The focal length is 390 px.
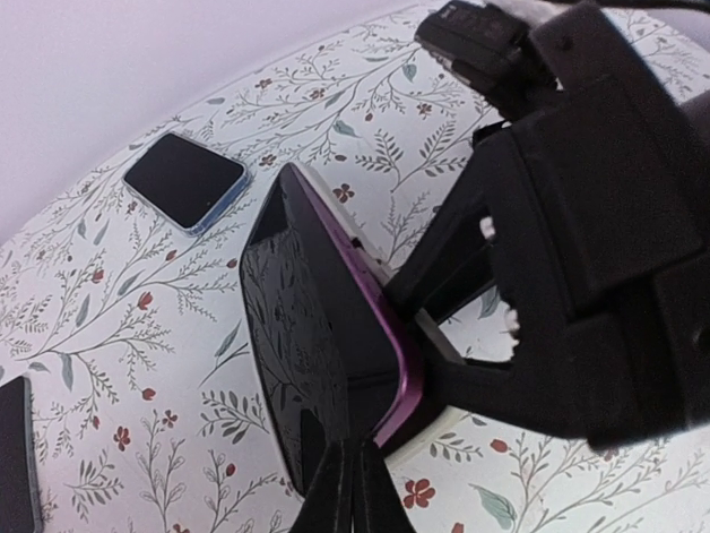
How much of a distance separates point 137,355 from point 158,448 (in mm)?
71

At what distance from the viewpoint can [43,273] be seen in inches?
12.44

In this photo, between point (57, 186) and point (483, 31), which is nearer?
point (483, 31)

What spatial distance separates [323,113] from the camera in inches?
12.74

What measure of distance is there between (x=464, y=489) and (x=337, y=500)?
0.14m

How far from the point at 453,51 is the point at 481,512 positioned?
0.661 ft

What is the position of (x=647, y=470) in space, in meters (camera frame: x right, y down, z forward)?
(0.157, 0.110, 0.146)

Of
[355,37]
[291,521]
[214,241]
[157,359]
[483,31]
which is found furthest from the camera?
[355,37]

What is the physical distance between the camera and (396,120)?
0.985 feet

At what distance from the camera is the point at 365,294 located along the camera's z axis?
0.11 metres

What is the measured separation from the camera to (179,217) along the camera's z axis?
28.3 centimetres

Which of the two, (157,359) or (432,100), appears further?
(432,100)

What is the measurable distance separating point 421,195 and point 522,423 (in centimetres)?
20.8

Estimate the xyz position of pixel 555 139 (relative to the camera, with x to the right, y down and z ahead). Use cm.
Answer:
(2.8, -1.8, 4.8)

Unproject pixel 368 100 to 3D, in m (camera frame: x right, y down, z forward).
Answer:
(0.012, -0.147, 0.321)

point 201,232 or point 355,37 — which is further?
point 355,37

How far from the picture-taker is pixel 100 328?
0.866 ft

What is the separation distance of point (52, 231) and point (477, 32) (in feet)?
1.49

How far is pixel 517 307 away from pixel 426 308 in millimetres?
45

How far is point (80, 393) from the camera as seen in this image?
0.24 m

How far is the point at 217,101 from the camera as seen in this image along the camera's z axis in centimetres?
37.6

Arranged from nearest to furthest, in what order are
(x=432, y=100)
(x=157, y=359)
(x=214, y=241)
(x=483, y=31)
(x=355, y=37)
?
(x=483, y=31), (x=157, y=359), (x=214, y=241), (x=432, y=100), (x=355, y=37)

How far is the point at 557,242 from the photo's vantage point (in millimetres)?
63
